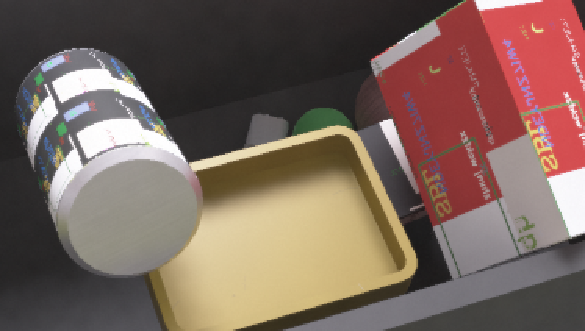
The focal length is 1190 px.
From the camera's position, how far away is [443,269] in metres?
0.739

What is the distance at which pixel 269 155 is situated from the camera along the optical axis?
62.3 cm

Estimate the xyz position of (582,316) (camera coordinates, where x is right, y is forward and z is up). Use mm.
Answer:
(147, 613, -76)

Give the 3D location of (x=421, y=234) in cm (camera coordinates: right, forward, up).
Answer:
(7.4, 68.9, -4.0)

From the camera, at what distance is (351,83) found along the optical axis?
809 mm

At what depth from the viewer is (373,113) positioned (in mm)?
736

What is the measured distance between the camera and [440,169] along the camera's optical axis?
60.3 cm

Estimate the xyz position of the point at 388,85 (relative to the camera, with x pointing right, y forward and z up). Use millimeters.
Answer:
(50, 620, 42)

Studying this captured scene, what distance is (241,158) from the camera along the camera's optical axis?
61.6cm

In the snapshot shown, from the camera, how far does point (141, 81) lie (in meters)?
0.737

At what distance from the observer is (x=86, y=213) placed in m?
0.506

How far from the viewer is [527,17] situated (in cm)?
58.4
